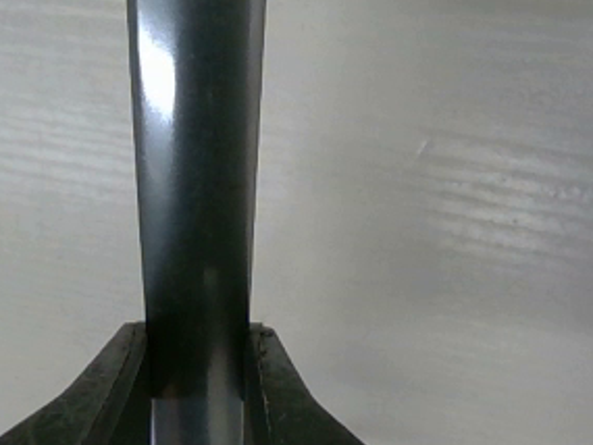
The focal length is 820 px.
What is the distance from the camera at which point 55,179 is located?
0.24 metres

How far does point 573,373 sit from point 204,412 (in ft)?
0.48

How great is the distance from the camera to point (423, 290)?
0.24 m

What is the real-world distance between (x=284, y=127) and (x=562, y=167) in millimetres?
75

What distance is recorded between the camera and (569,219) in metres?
0.23

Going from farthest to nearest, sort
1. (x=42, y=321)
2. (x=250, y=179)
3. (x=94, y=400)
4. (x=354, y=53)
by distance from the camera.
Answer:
(x=42, y=321) → (x=354, y=53) → (x=250, y=179) → (x=94, y=400)

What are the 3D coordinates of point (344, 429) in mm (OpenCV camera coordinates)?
(5, 24, 94)

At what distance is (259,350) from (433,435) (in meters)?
0.16

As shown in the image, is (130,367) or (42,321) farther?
(42,321)

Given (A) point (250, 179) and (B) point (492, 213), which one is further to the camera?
(B) point (492, 213)

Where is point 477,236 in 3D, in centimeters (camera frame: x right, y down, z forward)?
(5.0, 0.4, 23.4)

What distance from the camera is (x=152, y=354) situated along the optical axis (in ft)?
0.44

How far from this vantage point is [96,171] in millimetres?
239

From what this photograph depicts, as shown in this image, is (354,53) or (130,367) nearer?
(130,367)

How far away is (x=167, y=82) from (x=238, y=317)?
0.148 ft

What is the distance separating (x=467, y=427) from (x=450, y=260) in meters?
0.06

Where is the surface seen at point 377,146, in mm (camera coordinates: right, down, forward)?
(22, -20, 225)

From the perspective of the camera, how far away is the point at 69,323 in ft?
0.88

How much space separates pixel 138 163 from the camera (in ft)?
0.41

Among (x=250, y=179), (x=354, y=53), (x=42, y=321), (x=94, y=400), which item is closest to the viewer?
(x=94, y=400)

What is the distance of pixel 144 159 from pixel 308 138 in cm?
10.9

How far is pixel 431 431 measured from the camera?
0.27 metres

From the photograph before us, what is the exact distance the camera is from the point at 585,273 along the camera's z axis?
0.773ft
